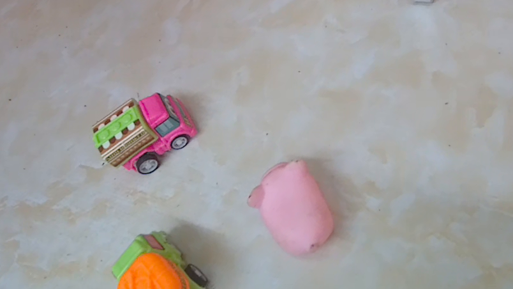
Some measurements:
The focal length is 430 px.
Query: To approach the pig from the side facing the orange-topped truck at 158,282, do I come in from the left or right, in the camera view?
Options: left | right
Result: left
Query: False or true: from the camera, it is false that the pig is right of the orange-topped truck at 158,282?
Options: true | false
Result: false
